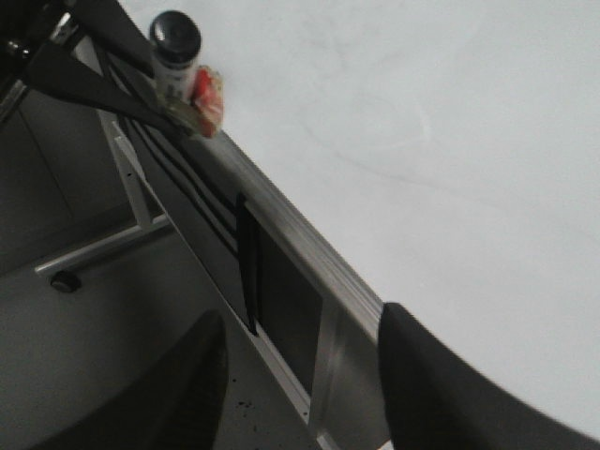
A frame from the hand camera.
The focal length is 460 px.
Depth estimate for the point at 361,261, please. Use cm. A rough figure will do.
~26 centimeters

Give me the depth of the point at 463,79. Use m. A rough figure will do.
~0.24 meters

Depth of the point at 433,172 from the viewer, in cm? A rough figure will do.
~24 centimeters

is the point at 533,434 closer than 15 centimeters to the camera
Yes

